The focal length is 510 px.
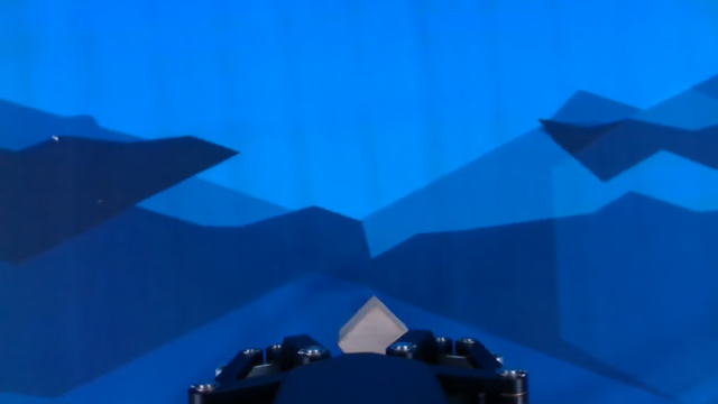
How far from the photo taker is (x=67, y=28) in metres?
0.304

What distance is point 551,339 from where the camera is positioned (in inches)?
12.12

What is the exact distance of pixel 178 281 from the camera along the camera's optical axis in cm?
30.7

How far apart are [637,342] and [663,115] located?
0.138 metres

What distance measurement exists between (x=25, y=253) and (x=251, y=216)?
0.139 m

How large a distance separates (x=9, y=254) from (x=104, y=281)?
0.060m

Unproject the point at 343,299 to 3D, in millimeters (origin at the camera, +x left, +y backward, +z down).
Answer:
(12, -307, 55)

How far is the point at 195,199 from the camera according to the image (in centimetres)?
30.6

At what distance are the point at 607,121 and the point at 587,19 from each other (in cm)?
6.2

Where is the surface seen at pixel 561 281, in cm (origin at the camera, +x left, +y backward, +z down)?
(-12.0, -30.7, 4.3)

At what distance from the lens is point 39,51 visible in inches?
11.99

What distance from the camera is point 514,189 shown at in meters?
0.306

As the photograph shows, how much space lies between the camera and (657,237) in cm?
30.7

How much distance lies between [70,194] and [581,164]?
12.14 inches

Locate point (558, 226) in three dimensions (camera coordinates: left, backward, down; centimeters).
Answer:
(-11.8, -30.7, 1.0)

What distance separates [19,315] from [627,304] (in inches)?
14.50

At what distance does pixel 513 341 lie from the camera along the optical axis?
308 mm

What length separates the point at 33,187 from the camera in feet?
1.004
